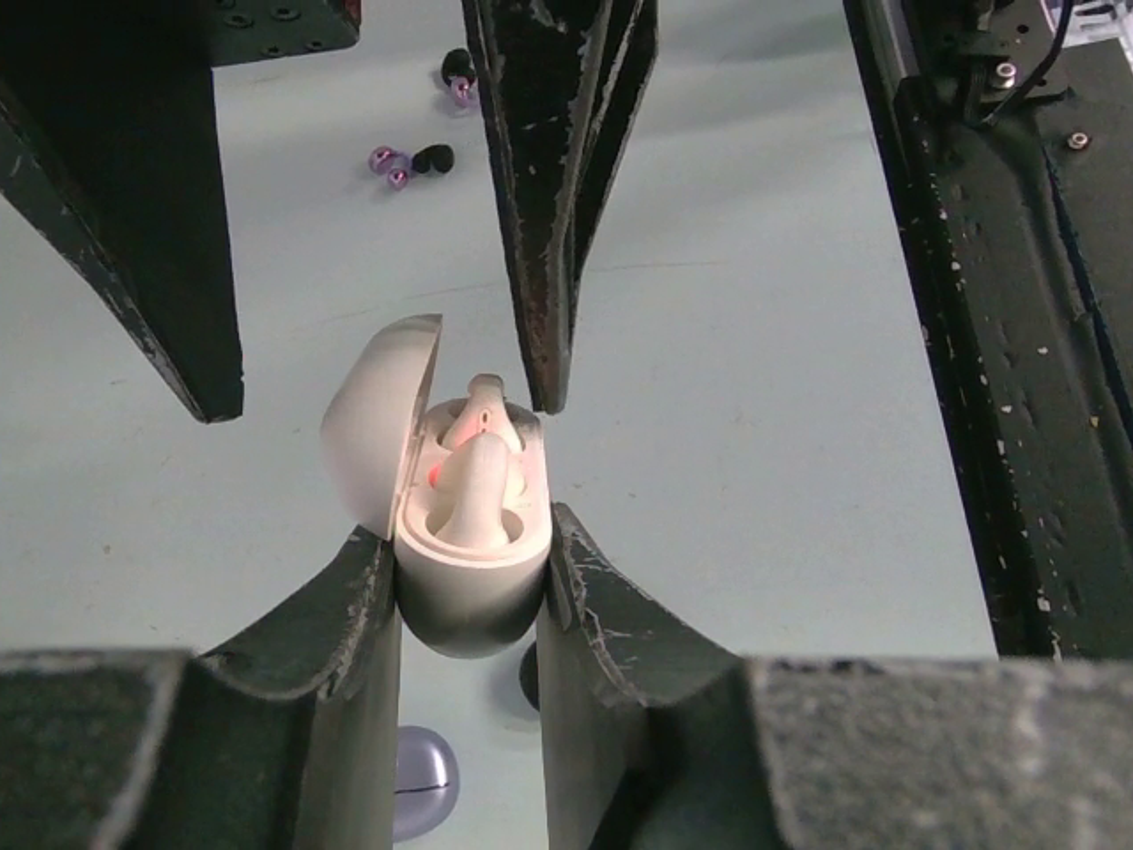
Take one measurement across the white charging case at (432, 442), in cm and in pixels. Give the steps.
Real span ≈ 5.3 cm
Edge pixels: (376, 334), (527, 627)
Span in the image = √((527 - 376)² + (627 - 334)²) = 330 px
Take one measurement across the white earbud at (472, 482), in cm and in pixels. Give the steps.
Real span ≈ 1.7 cm
Edge pixels: (472, 438), (472, 548)
Span in the image = 548 - 438 = 110 px
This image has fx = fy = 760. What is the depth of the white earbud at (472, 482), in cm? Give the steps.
Distance from the camera = focal length · real span / span in the image = 760 · 1.7 / 110 = 11.7 cm
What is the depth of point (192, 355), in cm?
15.7
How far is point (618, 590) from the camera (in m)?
0.099
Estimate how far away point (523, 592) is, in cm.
11.2
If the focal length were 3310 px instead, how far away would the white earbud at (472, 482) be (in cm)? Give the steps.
Distance from the camera = focal length · real span / span in the image = 3310 · 1.7 / 110 = 51.2 cm
